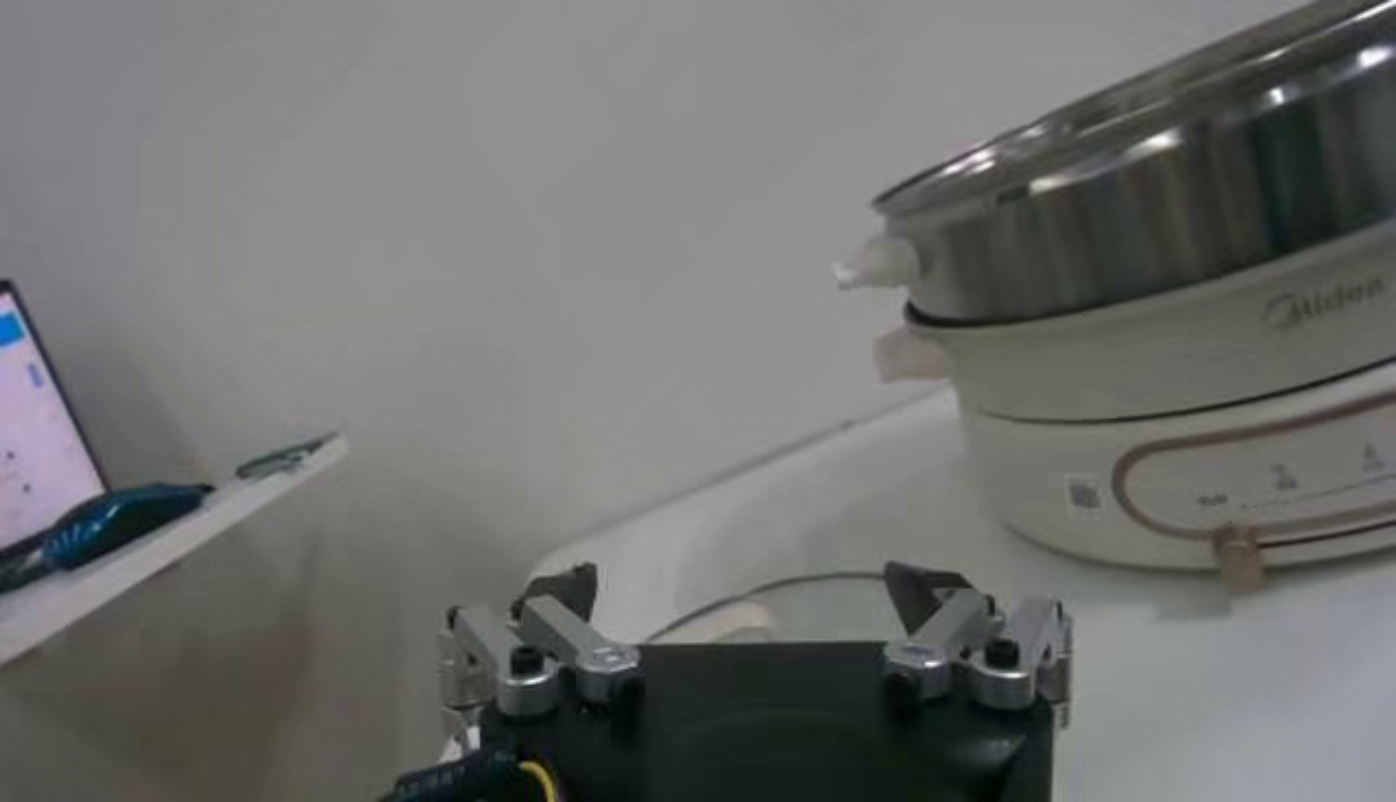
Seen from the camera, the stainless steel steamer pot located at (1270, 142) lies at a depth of 26.5 cm.
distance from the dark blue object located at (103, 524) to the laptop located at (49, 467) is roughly 29.9 cm
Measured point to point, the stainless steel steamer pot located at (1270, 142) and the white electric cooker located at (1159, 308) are 6.9 cm apart.
